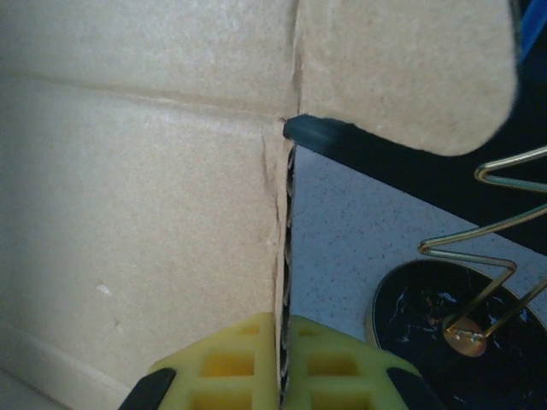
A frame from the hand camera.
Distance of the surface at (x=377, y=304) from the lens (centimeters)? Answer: 29.1 centimeters
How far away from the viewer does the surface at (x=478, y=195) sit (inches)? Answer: 14.8 inches
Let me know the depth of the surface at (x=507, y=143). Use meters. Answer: 0.330 meters
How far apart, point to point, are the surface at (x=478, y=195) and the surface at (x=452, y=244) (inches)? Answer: 2.5 inches
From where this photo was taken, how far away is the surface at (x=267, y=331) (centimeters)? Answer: 7.9 centimeters
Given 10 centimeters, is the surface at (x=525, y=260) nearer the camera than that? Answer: no
